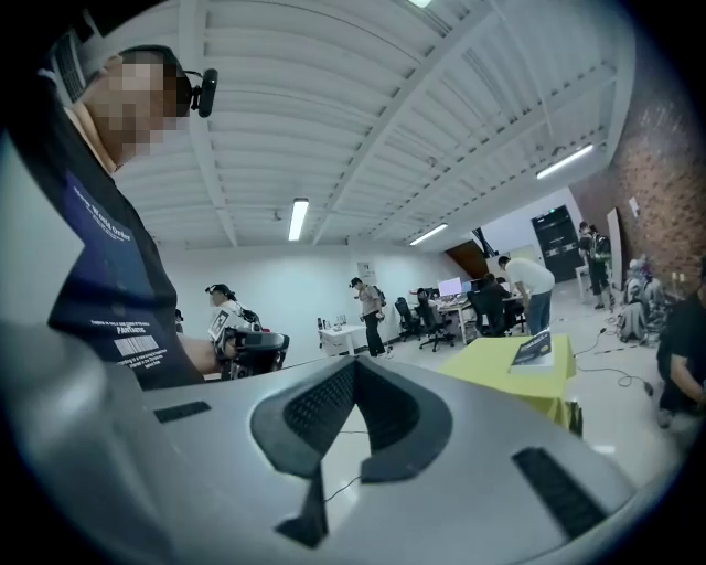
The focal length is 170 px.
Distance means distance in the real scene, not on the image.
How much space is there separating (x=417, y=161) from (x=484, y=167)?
4.454 feet

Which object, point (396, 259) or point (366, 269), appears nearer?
point (366, 269)

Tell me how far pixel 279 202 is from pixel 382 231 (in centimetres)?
245.1

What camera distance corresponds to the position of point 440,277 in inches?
217.45

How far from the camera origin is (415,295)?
3165 millimetres

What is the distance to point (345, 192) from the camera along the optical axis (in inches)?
89.57

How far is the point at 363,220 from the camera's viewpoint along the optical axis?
3.670 metres

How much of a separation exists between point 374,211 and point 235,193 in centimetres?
257.5

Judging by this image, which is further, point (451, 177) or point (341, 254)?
point (341, 254)

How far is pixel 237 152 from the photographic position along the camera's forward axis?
140.9cm

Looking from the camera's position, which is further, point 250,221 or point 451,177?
point 250,221

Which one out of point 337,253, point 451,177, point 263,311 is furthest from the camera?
point 337,253

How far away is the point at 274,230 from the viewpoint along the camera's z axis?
127.47 inches

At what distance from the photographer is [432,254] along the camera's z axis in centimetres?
566.0

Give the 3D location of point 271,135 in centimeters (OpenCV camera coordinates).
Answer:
(-88.4, -151.3, 134.5)

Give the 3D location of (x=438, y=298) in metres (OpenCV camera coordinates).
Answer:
(2.154, 0.555, 4.006)

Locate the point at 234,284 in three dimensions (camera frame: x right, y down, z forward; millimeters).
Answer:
(-2509, 150, 3030)

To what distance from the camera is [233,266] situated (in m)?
3.100

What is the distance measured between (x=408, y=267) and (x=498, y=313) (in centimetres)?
322.9

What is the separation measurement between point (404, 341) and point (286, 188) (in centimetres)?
416.3

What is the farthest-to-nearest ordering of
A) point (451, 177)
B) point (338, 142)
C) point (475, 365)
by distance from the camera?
1. point (451, 177)
2. point (338, 142)
3. point (475, 365)

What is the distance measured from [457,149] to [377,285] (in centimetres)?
335.8

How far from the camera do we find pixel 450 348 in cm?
276.6
